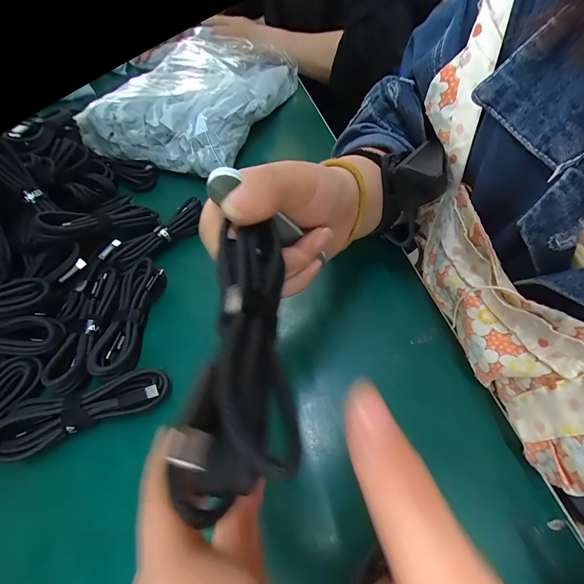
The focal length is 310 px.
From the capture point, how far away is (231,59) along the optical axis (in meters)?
0.49

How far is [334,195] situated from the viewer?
0.18 m

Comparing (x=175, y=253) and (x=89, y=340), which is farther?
(x=175, y=253)

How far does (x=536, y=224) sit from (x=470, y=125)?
98mm

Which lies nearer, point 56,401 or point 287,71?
point 56,401

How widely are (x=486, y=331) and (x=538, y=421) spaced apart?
55mm

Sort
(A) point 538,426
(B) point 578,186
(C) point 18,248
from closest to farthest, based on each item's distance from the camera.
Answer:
(B) point 578,186 < (A) point 538,426 < (C) point 18,248

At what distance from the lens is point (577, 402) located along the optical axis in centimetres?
15.7

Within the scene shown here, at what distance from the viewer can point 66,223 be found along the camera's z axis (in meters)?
0.28

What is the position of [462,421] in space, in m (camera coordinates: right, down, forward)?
(0.119, 0.091, 0.217)

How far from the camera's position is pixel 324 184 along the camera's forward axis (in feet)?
0.56

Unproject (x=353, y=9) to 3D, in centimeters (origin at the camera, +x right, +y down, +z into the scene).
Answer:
(10.1, -46.4, 51.1)

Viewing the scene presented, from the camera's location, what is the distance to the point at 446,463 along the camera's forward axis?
0.21 metres

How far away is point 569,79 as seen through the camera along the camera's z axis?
0.511 feet

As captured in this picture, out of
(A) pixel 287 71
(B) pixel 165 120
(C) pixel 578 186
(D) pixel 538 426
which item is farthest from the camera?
(A) pixel 287 71

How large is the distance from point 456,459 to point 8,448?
29.8cm

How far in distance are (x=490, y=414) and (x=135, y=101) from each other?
488 mm

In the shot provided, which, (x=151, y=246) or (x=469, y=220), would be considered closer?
(x=469, y=220)

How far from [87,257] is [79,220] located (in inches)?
1.32

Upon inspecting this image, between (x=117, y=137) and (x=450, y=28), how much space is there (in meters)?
0.38

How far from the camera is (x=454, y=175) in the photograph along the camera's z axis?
9.41 inches

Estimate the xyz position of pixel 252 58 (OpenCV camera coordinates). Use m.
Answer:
(-0.069, -0.406, 0.541)

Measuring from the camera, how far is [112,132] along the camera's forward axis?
0.40 metres
